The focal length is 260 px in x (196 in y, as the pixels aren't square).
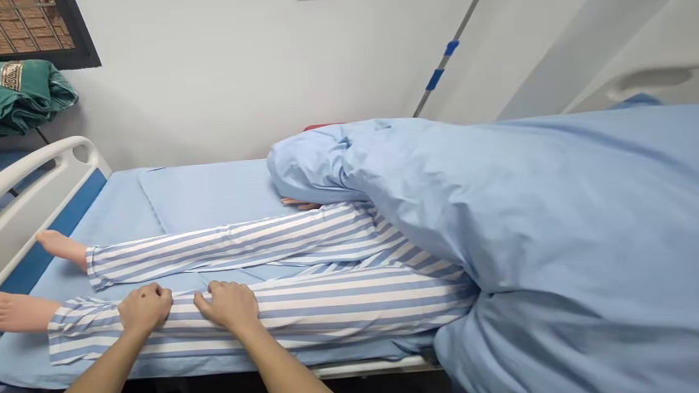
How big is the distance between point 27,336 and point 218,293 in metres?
0.401

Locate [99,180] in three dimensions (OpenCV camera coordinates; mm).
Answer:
(-893, -87, 699)

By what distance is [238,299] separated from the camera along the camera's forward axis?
0.395 m

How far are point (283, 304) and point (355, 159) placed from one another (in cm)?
41.8

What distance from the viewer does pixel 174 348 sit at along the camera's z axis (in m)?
0.368

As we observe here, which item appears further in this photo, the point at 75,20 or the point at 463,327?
the point at 75,20

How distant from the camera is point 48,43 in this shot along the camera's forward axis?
3.857 ft

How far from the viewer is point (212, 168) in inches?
36.55

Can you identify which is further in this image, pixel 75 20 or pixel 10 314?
pixel 75 20

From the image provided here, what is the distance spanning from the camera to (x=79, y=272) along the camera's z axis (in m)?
0.410

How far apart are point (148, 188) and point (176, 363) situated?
0.699m

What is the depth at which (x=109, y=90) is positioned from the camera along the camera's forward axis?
903mm

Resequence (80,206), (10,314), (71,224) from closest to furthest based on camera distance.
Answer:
(10,314)
(71,224)
(80,206)

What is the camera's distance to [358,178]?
2.020ft

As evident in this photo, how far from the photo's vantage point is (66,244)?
36.8 cm

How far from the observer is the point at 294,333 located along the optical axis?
1.433ft

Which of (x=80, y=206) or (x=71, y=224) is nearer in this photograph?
(x=71, y=224)

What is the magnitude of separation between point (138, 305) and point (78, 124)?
4.296 ft

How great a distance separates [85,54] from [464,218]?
4.995 ft

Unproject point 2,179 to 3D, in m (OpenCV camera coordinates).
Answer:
(-0.707, -0.054, 0.303)

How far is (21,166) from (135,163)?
919 mm

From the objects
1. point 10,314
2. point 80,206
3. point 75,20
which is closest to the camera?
point 10,314

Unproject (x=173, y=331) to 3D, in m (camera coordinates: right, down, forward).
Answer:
(-0.282, 0.316, 0.367)
